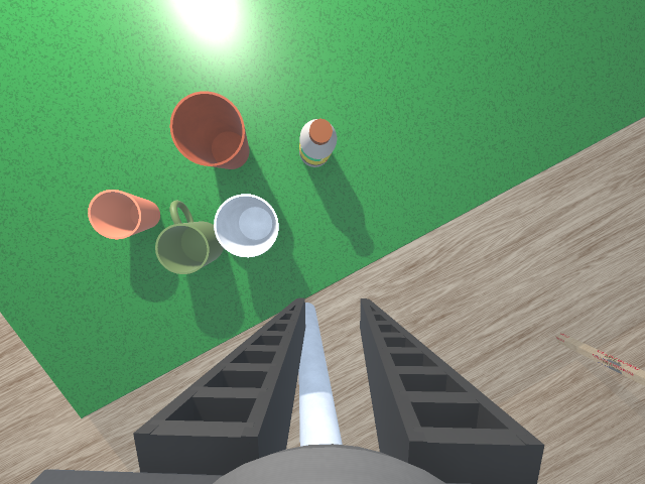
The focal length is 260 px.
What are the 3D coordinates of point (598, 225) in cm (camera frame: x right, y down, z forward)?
(150.7, -9.1, 143.5)

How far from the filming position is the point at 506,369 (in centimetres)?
148.1

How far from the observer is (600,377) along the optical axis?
155.1 cm

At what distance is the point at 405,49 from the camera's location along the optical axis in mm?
457

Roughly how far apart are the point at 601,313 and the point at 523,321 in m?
0.481

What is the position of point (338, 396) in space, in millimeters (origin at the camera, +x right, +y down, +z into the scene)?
(83, 823, 1397)

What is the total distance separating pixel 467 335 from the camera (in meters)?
1.432

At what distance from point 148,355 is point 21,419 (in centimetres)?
150.2

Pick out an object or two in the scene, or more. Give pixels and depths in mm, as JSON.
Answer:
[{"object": "cup", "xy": [246, 225], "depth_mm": 460}, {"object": "mug", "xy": [186, 243], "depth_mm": 453}, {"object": "bottle", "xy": [316, 142], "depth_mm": 348}]

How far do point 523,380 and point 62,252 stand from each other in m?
2.058

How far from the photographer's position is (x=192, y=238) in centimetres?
45.3

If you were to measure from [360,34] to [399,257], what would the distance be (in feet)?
3.439

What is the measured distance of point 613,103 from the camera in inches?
19.93

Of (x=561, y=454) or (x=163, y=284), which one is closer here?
(x=163, y=284)

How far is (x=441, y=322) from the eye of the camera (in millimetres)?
1408

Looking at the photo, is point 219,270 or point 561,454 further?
point 561,454

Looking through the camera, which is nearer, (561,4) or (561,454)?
(561,4)

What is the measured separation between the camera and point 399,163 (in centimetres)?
47.8
